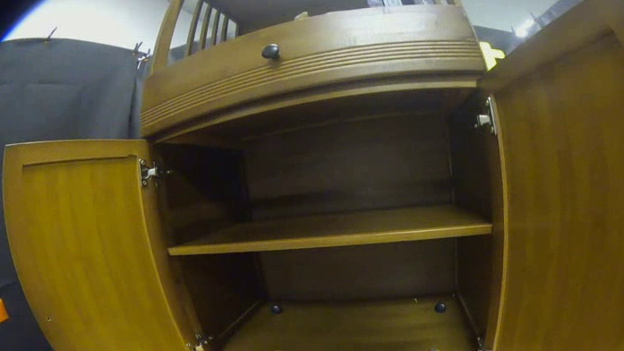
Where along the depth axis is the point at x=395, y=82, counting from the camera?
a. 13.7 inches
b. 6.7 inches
a.
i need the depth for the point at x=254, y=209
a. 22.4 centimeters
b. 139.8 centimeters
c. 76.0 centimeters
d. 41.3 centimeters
c.
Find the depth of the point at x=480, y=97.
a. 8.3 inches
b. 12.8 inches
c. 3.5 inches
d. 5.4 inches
b.
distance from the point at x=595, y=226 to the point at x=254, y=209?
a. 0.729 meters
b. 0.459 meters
a.
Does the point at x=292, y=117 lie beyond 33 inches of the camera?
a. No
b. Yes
a.
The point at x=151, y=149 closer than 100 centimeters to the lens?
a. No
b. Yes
b.
